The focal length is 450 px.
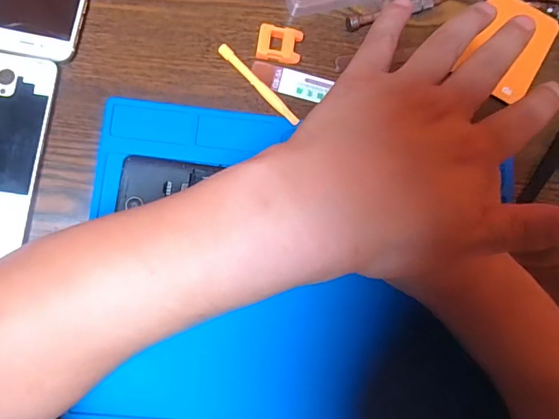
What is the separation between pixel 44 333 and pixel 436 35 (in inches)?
9.72

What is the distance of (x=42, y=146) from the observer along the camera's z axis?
31.5cm

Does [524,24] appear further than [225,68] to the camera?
No

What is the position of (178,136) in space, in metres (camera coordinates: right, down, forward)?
(-0.078, -0.056, 0.333)

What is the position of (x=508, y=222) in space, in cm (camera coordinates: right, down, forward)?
(10.4, 0.5, 21.6)

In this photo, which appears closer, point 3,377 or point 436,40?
point 3,377

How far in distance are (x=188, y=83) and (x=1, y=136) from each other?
0.470ft

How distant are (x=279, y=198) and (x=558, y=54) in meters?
0.34

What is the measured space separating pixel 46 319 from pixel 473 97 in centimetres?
23.1

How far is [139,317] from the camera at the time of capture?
0.637 ft

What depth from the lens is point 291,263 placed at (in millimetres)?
190

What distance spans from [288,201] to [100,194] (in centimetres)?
18.7

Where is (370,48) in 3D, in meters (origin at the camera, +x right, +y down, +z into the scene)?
(0.049, -0.088, 0.243)

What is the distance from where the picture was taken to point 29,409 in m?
0.21

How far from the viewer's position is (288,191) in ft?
0.63

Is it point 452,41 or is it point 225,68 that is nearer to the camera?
point 452,41

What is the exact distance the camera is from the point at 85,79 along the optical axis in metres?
0.32

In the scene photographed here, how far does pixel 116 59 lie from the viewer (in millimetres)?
329

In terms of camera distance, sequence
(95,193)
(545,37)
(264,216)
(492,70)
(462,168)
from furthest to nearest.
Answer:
(545,37), (95,193), (492,70), (462,168), (264,216)

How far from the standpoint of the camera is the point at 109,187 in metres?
0.32

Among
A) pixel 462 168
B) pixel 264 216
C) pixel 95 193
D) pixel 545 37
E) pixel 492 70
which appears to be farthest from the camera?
pixel 545 37

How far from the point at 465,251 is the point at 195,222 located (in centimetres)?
12.7

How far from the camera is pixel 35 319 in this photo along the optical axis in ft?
0.64
